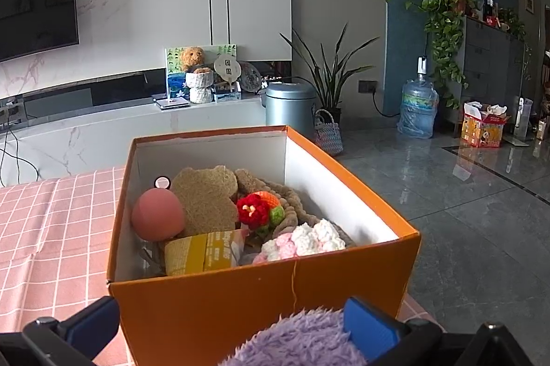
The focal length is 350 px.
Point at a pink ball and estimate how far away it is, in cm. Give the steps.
Pixel: (157, 218)
Edges: (157, 188), (157, 241)
Size in the image = 241 - 188 = 53 px
Actual size ≈ 5.1 cm
Distance = focal length × actual size / size in the image = 350 × 5.1 / 53 = 33.7 cm
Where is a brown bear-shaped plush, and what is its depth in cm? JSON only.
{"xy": [190, 57], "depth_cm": 161.5}
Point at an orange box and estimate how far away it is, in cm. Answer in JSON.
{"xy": [182, 325], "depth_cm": 21.0}
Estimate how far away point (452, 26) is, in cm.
178.3
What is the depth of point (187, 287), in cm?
19.8
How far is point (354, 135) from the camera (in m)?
2.130
